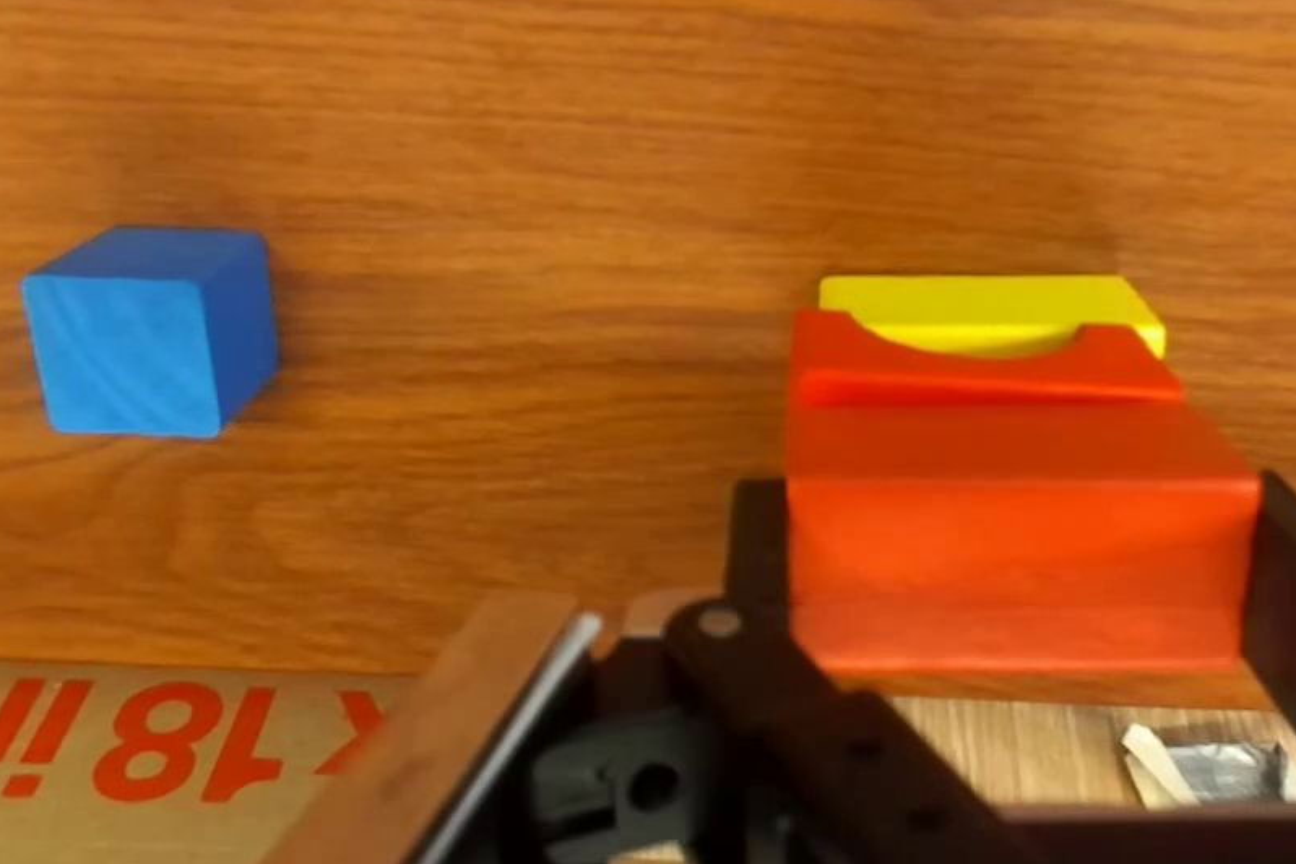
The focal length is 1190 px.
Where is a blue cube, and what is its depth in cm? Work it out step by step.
Position in the image: (135, 351)
Opposite edges: (150, 228), (150, 437)
Apparent size = 437 − 228 = 209 px
True size ≈ 3.9 cm
Depth = focal length × true size / apparent size = 1190 × 3.9 / 209 = 22.2 cm
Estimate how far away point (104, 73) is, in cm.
21.5
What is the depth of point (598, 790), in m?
0.12
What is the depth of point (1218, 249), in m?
0.24
